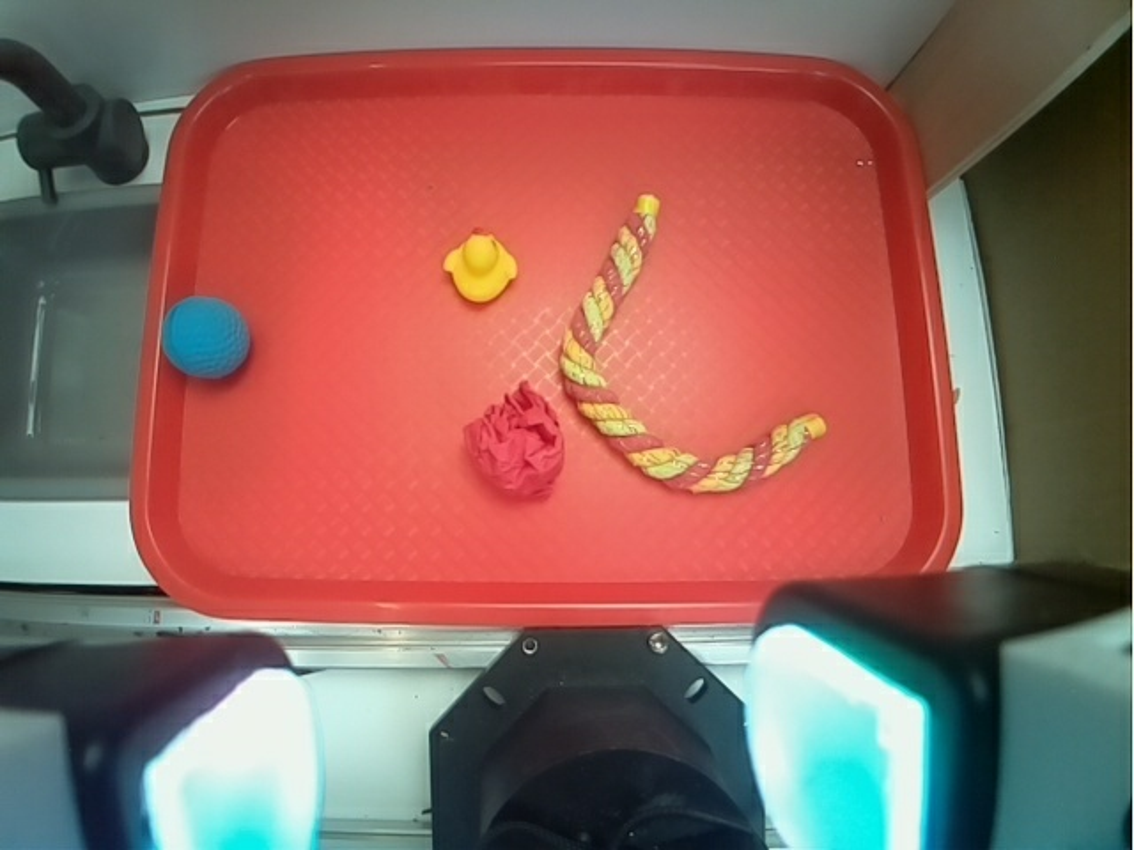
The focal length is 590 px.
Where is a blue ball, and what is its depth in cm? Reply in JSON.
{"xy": [208, 337], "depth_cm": 27.2}
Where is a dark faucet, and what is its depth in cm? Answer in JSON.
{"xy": [73, 124], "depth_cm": 28.2}
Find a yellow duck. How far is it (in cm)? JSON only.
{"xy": [479, 268], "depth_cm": 28.4}
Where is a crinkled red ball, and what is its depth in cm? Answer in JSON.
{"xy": [516, 443], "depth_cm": 25.8}
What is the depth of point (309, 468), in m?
0.288
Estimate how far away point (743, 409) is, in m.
0.288
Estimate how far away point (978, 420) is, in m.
0.295
